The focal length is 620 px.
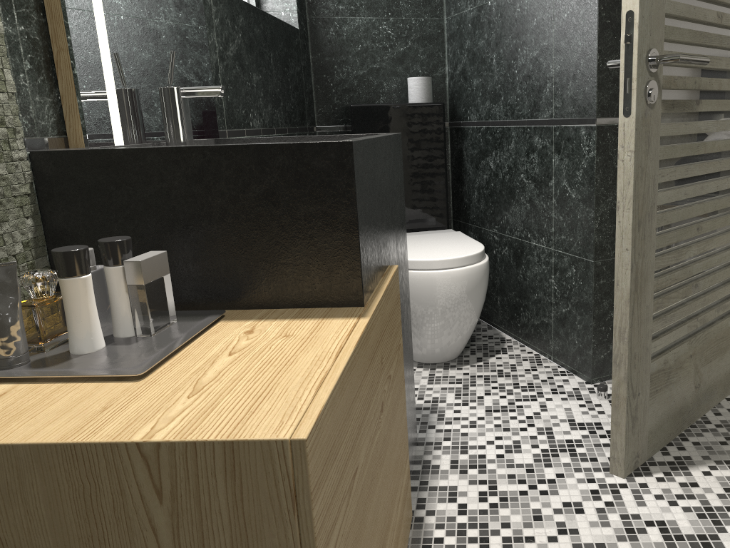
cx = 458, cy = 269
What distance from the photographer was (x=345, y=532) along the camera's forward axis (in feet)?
2.99

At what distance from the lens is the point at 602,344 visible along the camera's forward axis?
257 centimetres

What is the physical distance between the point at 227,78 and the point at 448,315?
1.24 m

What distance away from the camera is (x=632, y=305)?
1793 millimetres

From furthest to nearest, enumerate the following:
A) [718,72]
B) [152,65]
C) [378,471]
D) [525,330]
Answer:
1. [525,330]
2. [718,72]
3. [152,65]
4. [378,471]

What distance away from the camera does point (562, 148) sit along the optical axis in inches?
101

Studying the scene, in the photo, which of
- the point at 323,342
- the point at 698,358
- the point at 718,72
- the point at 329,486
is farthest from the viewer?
the point at 698,358

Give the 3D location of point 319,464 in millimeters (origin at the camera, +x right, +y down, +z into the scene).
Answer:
(-174, 243, 776)

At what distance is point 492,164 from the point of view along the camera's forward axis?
312cm

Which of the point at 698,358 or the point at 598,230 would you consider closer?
the point at 698,358

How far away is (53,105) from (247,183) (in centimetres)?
45

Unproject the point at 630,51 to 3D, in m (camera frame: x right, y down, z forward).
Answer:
(0.45, -0.57, 1.63)

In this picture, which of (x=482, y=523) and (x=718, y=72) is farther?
(x=718, y=72)

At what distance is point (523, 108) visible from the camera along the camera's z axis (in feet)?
9.15

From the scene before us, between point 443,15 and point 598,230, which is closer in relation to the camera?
point 598,230

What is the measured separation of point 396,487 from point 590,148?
4.92ft

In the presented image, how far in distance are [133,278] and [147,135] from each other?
0.61 m

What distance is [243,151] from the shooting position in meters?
1.17

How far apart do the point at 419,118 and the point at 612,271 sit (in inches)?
53.1

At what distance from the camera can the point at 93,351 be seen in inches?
40.2

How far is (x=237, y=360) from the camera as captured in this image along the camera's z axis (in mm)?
972

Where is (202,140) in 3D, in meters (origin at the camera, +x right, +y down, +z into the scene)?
(-0.75, -0.38, 1.83)

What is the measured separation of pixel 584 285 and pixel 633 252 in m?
0.80
